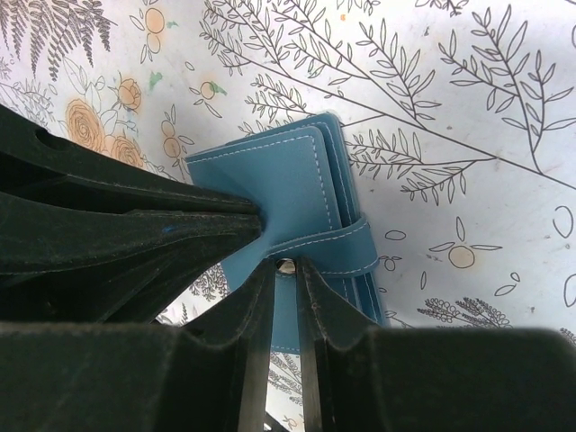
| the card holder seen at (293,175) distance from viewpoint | 0.140 m. |
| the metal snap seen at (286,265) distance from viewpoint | 0.154 m. |
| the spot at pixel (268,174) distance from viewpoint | 0.146 m. |
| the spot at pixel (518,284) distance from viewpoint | 0.126 m. |
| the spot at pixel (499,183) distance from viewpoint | 0.118 m. |
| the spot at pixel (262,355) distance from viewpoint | 0.089 m. |
